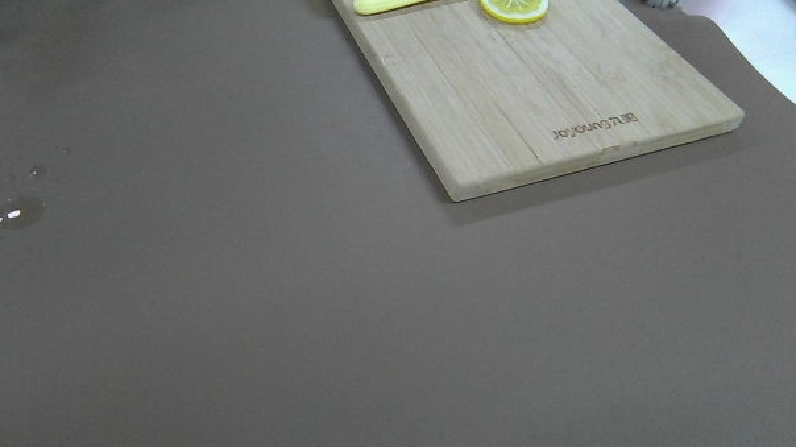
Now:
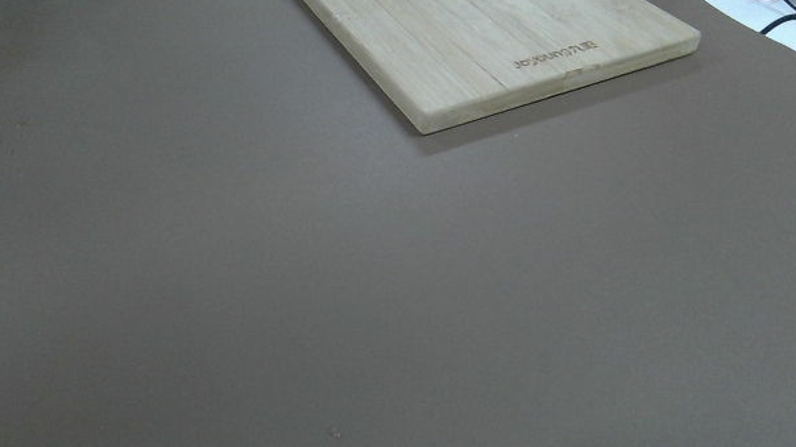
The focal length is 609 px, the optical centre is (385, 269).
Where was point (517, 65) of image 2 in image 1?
[555, 135]
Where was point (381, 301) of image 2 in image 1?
[398, 386]
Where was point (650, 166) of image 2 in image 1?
[674, 260]
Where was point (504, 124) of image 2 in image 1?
[535, 197]
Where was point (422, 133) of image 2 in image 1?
[454, 201]
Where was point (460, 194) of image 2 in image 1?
[484, 274]
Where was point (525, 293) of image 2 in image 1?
[536, 392]
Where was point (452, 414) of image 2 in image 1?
out of view
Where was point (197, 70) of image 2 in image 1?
[239, 104]
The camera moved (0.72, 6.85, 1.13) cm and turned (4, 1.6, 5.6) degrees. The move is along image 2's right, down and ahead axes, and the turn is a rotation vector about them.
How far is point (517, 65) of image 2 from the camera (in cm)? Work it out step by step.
Match in image 1: (555, 135)
Lens distortion: small
Corrected for the turn = (555, 135) rotated by (-4, -1.6, -5.6) degrees = (523, 165)
Parallax in y = 165 − 65 = 100 px
Pixels from centre = 165 − 269 = -104 px
Depth = (focal length × move down − pixels from centre × move ahead) ÷ parallax = (609 × 6.85 − (-104) × 1.13) ÷ 100 = (4171.65 − (-117.52)) ÷ 100 = 4289.17 ÷ 100 = 42.9 cm
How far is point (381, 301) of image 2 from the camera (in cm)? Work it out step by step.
Match in image 1: (398, 386)
Lens distortion: small
Corrected for the turn = (398, 386) rotated by (-4, -1.6, -5.6) degrees = (395, 430)
Parallax in y = 430 − 301 = 129 px
Pixels from centre = 430 − 269 = 161 px
Depth = (focal length × move down − pixels from centre × move ahead) ÷ parallax = (609 × 6.85 − 161 × 1.13) ÷ 129 = (4171.65 − 181.93) ÷ 129 = 3989.72 ÷ 129 = 30.9 cm
